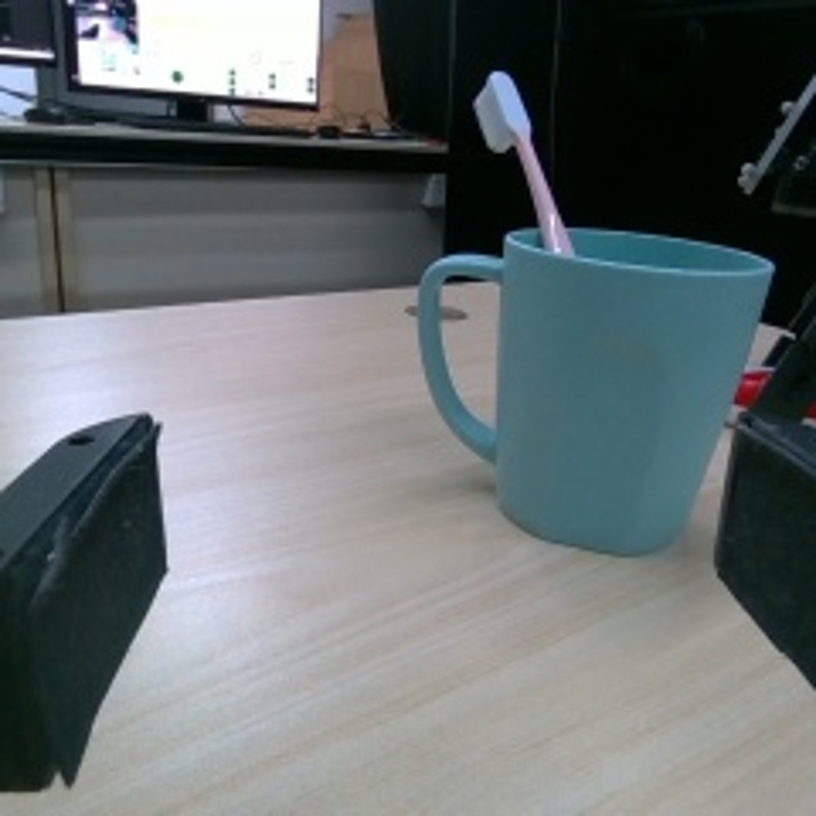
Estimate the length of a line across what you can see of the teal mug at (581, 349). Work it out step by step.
Real size ≈ 12.2 cm
Opposite edges: (544, 537), (605, 233)
Size in pixels = √((605 − 544)² + (537 − 233)²) = 310 px
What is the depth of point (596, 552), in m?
0.258
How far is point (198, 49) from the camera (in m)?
1.665
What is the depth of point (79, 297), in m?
1.444
